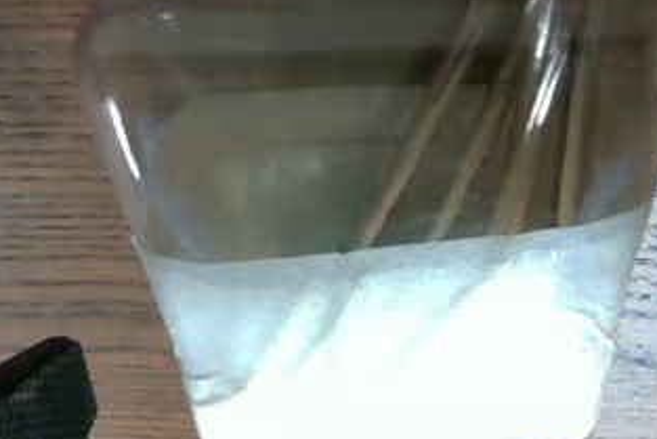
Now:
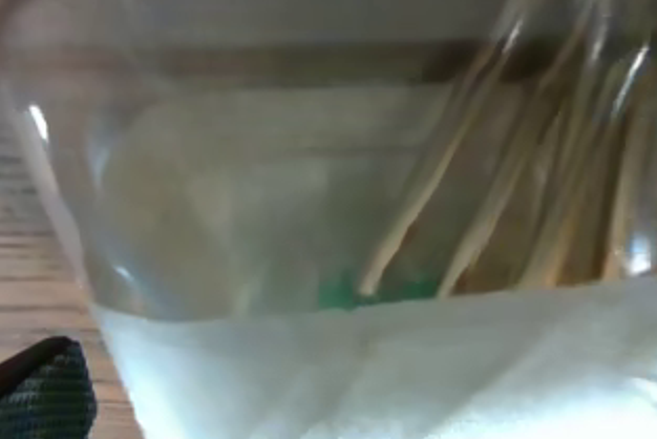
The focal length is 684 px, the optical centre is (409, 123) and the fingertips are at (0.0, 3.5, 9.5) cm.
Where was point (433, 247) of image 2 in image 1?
[413, 215]
